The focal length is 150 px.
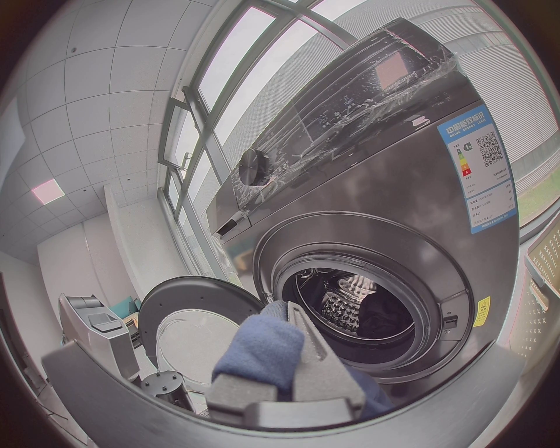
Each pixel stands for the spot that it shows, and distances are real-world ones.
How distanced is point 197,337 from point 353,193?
44.8cm

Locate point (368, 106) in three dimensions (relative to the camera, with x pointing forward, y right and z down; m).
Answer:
(0.107, 0.083, -0.111)

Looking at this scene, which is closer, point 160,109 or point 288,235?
point 288,235

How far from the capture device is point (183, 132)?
1.910 meters

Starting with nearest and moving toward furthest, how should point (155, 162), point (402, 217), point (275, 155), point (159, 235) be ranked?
point (402, 217)
point (275, 155)
point (155, 162)
point (159, 235)

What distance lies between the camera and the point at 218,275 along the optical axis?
248.8 cm

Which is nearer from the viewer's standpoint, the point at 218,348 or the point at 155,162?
the point at 218,348

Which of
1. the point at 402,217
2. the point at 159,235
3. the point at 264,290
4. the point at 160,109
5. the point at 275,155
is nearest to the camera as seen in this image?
the point at 402,217

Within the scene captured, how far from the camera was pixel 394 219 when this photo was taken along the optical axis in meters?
0.139

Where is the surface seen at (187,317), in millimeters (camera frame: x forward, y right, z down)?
(314, -240, 241)

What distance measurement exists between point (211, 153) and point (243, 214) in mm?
1511

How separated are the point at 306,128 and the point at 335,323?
51.7 centimetres

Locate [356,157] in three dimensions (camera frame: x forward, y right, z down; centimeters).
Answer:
(14.0, 7.9, -7.0)

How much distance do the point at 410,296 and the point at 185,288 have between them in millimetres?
450

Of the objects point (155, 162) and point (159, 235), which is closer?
point (155, 162)

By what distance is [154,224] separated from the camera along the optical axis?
114.67 inches

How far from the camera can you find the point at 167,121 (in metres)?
1.638

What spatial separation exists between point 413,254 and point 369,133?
0.461ft

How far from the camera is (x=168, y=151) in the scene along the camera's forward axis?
7.029 ft

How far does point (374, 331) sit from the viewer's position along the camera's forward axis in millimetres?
316

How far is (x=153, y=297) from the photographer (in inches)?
12.03

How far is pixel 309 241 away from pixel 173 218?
12.873 feet

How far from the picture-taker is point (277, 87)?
0.918 metres
